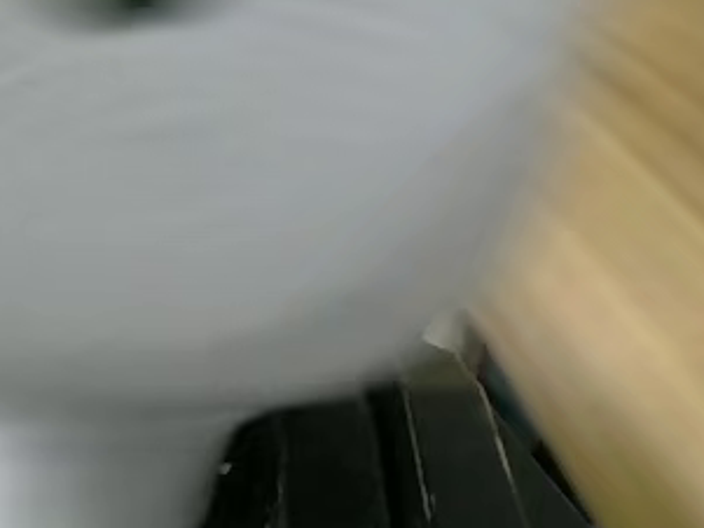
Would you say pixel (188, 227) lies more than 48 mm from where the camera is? Yes.
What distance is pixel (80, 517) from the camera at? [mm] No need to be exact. 68
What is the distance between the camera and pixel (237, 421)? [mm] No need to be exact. 70
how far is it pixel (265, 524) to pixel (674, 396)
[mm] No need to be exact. 285
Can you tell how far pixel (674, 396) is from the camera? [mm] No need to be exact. 323
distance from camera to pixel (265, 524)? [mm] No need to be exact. 66
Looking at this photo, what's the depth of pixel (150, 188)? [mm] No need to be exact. 60
